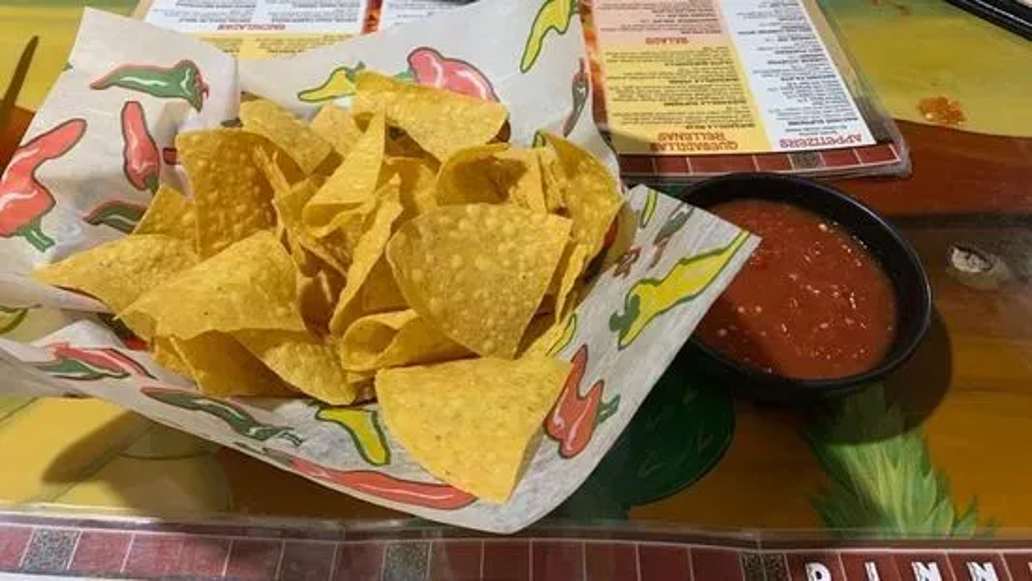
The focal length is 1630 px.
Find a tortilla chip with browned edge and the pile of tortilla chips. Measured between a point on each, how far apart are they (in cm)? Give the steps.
Tortilla chip with browned edge: pixel (471, 418), depth ≈ 58.5 cm
Pile of tortilla chips: pixel (368, 268), depth ≈ 62.5 cm
Difference across the image ≈ 6.8 cm
Depth difference = 62.5 - 58.5 = 4.0 cm
Straight-line distance = sqrt(difference across the image^2 + depth difference^2) = sqrt(6.8^2 + 4.0^2) = 7.9 cm
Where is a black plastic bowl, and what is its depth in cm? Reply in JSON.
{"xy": [864, 233], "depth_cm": 70.4}
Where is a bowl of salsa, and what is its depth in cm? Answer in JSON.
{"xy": [809, 293], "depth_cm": 67.3}
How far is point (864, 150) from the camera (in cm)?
80.3
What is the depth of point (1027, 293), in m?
0.738
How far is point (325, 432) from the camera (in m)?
0.608
